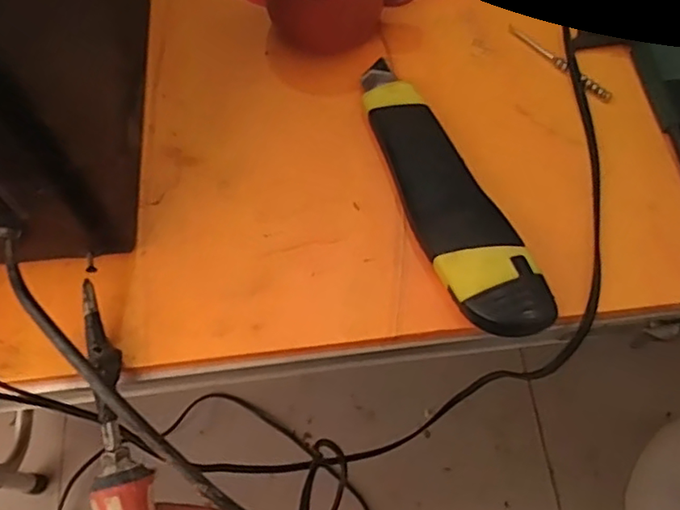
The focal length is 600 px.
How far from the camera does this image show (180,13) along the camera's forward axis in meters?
0.351

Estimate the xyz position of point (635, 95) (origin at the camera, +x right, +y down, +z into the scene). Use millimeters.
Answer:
(153, -83, 311)

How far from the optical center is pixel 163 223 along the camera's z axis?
0.955 feet

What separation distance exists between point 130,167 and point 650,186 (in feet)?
0.821

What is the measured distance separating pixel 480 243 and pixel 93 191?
16.0cm

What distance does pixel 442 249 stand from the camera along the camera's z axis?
0.863 ft

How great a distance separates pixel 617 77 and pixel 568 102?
31mm

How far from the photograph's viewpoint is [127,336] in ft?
0.868

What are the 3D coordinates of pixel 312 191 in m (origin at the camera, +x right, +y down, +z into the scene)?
(-0.013, -0.031, 0.298)

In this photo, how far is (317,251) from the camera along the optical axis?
0.282 metres

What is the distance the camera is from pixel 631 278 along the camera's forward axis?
27.4 centimetres

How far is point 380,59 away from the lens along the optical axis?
326 mm

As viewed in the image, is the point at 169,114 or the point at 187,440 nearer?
the point at 169,114

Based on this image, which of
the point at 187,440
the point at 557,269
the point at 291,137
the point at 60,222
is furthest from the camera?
the point at 187,440

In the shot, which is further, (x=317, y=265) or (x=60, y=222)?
(x=317, y=265)

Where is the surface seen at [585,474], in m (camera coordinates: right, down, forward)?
(0.331, 0.297, 0.812)

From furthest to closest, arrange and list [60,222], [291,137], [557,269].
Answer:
[291,137]
[557,269]
[60,222]

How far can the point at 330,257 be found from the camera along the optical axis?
280 millimetres

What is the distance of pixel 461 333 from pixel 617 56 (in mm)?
178

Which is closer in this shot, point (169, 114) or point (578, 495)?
point (169, 114)

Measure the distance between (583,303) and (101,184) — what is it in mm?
211

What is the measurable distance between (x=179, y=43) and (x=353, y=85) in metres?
0.104

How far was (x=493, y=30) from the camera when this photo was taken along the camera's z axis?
0.337 meters
